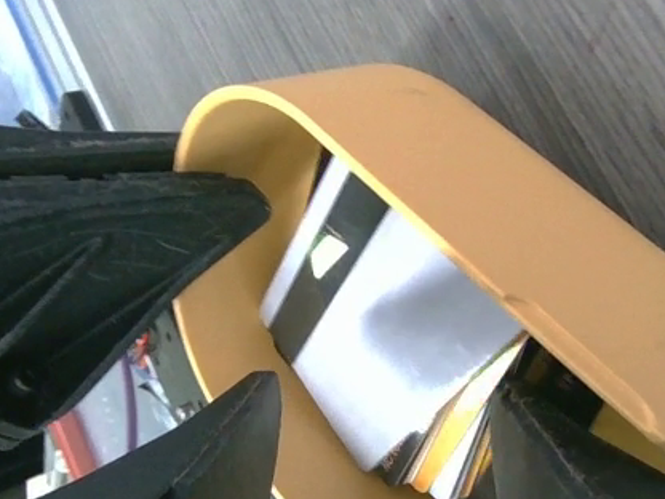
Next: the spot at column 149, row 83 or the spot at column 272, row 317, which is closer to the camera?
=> the spot at column 272, row 317
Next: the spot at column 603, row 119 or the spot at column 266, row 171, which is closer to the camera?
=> the spot at column 603, row 119
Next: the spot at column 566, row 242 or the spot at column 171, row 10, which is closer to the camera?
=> the spot at column 566, row 242
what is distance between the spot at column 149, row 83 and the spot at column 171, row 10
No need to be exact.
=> 5 centimeters
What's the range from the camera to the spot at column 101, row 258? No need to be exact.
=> 16 centimeters
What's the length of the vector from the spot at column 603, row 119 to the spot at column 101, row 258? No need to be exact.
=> 11 centimeters
